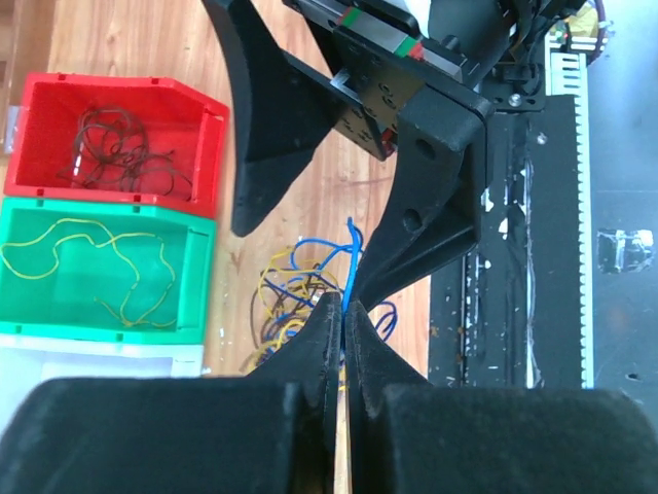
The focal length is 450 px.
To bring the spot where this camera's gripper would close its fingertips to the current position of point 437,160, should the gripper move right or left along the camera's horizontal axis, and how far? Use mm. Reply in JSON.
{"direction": "right", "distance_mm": 27}

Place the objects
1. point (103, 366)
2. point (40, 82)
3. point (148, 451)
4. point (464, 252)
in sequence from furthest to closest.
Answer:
point (103, 366) → point (40, 82) → point (464, 252) → point (148, 451)

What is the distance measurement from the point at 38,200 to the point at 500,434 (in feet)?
1.53

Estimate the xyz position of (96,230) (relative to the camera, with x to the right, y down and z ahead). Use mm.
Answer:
(-235, -17, 454)

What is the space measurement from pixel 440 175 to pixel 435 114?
0.061ft

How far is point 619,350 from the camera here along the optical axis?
0.44 meters

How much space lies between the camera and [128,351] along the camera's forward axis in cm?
38.1

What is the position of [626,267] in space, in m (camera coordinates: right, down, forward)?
(0.310, 0.021, 0.448)

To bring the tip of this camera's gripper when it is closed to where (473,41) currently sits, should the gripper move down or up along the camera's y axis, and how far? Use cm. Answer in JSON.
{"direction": "up", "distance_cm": 9.6}

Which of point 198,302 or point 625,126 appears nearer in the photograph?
point 198,302

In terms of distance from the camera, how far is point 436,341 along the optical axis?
45.7 cm

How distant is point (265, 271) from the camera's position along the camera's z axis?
46.4 centimetres

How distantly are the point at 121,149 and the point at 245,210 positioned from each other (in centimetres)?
32.6

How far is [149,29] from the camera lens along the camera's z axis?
0.51m

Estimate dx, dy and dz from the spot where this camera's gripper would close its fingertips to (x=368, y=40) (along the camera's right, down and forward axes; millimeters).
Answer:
(8, -84, -12)

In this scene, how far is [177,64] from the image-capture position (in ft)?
1.65

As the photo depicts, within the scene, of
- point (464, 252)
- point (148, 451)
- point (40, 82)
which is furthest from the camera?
point (40, 82)

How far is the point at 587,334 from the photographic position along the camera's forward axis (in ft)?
1.44

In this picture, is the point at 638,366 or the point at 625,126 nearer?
the point at 638,366

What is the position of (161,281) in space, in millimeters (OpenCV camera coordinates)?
(-173, 36, 465)

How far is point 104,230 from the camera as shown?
0.46 metres

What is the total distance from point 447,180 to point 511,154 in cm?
38.4

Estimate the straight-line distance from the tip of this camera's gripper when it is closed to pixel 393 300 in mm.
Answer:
314

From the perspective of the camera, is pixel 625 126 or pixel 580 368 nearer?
pixel 580 368

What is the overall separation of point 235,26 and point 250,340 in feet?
1.13

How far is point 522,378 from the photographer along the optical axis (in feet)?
1.44

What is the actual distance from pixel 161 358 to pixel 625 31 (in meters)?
0.62
